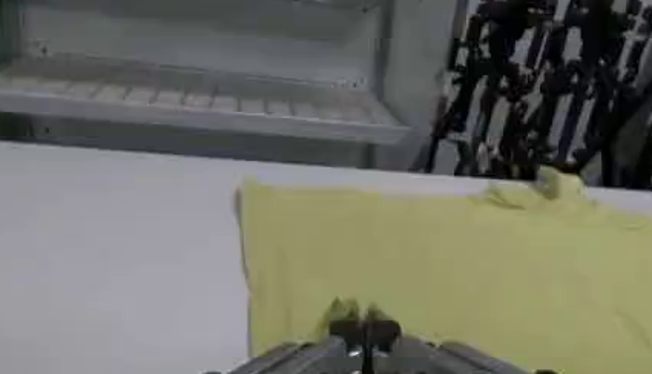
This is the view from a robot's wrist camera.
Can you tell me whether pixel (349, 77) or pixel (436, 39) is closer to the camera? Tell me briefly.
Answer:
pixel (436, 39)
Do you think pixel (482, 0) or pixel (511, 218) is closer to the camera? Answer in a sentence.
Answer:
The nearer one is pixel (511, 218).
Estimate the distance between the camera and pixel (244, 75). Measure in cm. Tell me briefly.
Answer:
Around 132.6 cm.
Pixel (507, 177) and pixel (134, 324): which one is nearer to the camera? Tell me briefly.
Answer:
pixel (134, 324)
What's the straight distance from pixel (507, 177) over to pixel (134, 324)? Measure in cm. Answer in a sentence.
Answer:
The distance is about 103.2 cm.
